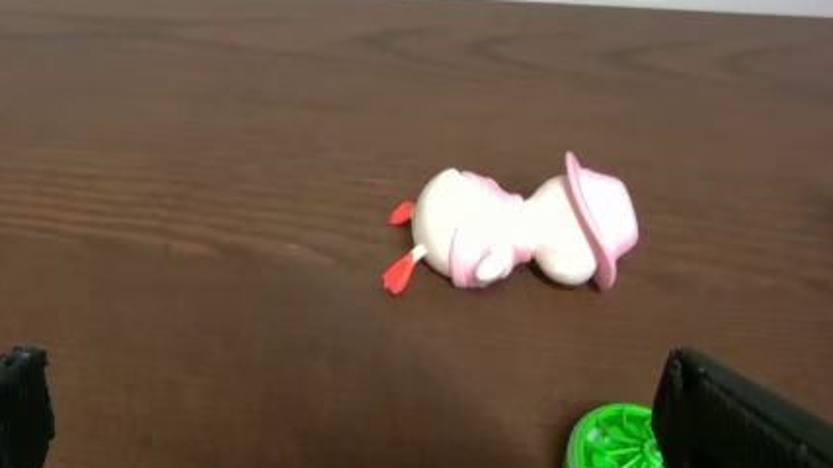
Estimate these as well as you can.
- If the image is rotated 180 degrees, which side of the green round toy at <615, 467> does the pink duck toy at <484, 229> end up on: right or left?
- Right
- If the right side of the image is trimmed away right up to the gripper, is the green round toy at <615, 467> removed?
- Yes
